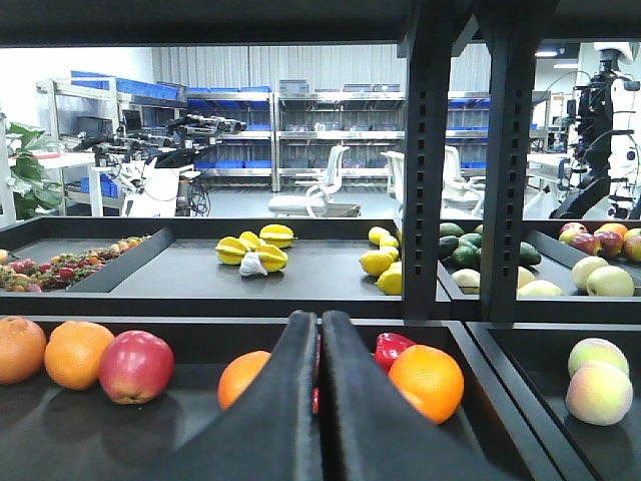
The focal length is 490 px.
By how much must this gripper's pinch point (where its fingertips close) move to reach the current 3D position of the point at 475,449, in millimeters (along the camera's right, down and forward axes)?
(181, 227, 453)

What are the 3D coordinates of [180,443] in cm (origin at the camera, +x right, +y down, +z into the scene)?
(-16.0, 25.7, 59.0)

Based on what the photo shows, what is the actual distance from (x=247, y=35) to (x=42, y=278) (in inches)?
27.60

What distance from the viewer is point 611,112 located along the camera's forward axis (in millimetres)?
2177

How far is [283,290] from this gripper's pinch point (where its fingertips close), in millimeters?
987

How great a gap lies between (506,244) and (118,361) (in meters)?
0.57

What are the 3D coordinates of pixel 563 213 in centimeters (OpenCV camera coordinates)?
(117.6, -5.6, 238.5)

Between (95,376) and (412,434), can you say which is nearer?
(412,434)

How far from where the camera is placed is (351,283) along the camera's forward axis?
1153 mm

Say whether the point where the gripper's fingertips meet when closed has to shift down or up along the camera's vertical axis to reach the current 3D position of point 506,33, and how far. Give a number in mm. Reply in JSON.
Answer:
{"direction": "up", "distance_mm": 290}

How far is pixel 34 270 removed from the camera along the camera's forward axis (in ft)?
3.93

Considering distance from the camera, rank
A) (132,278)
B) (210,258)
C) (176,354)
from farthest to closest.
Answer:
(210,258), (132,278), (176,354)

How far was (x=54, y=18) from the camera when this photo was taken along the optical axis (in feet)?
3.33

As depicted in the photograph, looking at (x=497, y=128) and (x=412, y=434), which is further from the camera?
(x=497, y=128)

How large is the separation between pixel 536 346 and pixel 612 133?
1.79 metres

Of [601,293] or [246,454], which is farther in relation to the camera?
[601,293]

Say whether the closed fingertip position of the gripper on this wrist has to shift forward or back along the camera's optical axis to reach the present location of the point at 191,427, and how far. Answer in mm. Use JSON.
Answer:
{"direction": "forward", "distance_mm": 501}

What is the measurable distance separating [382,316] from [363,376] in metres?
0.79

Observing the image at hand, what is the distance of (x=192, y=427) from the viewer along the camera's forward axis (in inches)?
24.46

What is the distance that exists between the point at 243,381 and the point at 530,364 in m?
0.44

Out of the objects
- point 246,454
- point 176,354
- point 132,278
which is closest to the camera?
point 246,454

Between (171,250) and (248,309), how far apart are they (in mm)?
648

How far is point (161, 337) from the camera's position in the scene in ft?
2.54

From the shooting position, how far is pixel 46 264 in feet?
4.06

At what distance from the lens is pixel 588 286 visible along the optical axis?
1.02 m

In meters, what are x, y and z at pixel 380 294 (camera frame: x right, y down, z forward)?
(0.137, 0.150, 1.080)

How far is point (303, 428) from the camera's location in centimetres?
7.1
